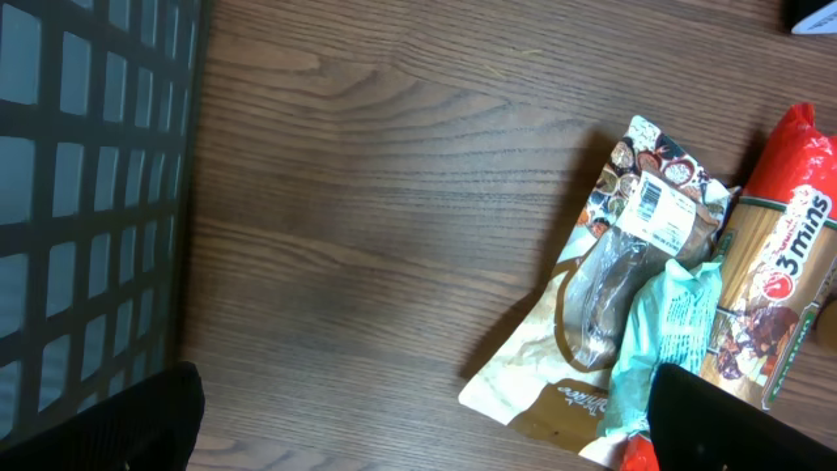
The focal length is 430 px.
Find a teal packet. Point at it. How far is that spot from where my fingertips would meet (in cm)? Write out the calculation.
Where the fingertips would meet: at (416, 387), depth ≈ 9.5 cm
Teal packet: at (675, 301), depth ≈ 26.3 cm
Ahead = object depth − fingertip depth = 26.3 − 9.5 = 16.8 cm
Right of the fingertips ≈ 16.0 cm
Down from the fingertips ≈ 0.7 cm
Straight-line distance = √(ahead² + right² + down²) = √(16.8² + 16.0² + 0.7²) = 23.2 cm
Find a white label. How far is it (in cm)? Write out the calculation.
Position in the image: (658, 215)
Opposite edges: (646, 240), (673, 189)
Apparent size = √((673 − 646)² + (240 − 189)²) = 58 px
True size ≈ 3.7 cm
Depth = focal length × true size ÷ apparent size = 430 × 3.7 ÷ 58 = 27.4 cm
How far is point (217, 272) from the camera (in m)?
0.301
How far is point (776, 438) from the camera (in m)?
0.063
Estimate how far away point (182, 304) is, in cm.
30.3
